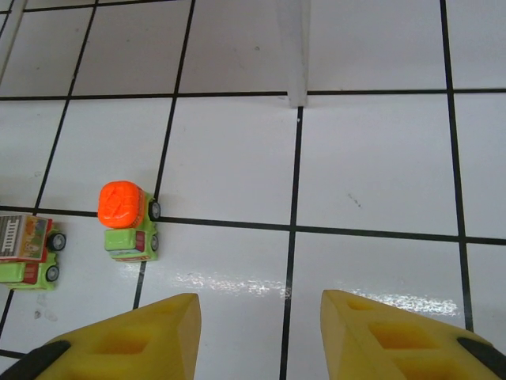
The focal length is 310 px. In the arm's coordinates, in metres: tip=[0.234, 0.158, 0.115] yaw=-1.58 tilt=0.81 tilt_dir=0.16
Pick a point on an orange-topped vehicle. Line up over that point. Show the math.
Orange-topped vehicle: pixel (129, 210)
Spot straight below the gripper: (289, 305)
Error right in the picture ≈ -0.092 m
Error up in the picture ≈ 0.056 m
Picture right, in the arm's axes = (cos(yaw), sin(yaw)) = (cos(-1.58), sin(-1.58)) = (-0.009, -1.000)
Picture up, in the arm's axes = (-sin(yaw), cos(yaw)) = (1.000, -0.009)
Move = error right × picture right + error up × picture up = -0.092 × (-0.009, -1.000) + 0.056 × (1.000, -0.009) = (0.057, 0.091) m
Goal = tip + move = (0.234, 0.158) + (0.057, 0.091) = (0.291, 0.249) m
Distance to move = √(0.057² + 0.091²) = 0.107 m
Lined up before moving (within 0.02 m)? 0.107 ≥ 0.02, so no
